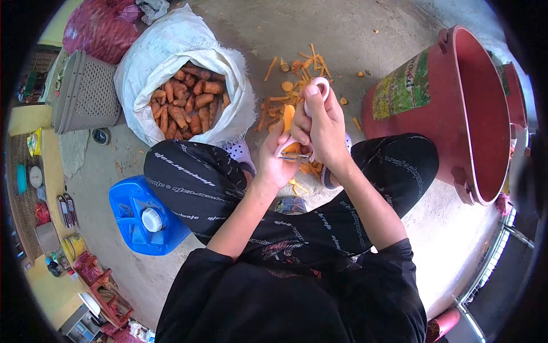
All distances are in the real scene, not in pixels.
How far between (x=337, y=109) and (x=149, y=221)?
0.537 m

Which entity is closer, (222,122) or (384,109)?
(384,109)

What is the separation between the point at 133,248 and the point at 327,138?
2.336 ft

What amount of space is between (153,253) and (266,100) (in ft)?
2.324

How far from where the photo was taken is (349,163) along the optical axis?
24.1 centimetres

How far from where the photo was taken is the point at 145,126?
519 millimetres

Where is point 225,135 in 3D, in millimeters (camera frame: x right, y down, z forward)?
(-184, -137, 628)

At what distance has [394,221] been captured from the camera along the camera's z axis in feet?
0.800

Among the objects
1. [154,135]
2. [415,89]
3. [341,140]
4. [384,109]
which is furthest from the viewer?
[154,135]

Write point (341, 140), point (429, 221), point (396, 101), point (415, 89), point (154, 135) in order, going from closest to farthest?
point (341, 140) → point (415, 89) → point (396, 101) → point (154, 135) → point (429, 221)

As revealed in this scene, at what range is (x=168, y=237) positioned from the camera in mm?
444

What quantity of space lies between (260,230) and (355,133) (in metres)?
0.551

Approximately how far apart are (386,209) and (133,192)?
63.9 cm

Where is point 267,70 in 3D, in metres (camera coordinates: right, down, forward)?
(-0.032, -0.424, 0.643)

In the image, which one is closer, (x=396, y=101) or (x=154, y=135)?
(x=396, y=101)

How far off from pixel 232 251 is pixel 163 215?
0.939 ft

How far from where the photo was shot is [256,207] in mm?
312

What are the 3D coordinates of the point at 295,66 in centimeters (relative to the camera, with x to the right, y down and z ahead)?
(8.5, -42.7, 61.9)

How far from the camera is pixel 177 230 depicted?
1.584 feet

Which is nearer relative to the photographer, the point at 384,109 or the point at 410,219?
the point at 384,109

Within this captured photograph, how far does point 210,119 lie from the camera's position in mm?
670

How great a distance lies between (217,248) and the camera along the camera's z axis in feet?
0.996

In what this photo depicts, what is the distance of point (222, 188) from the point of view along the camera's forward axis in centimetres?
35.8
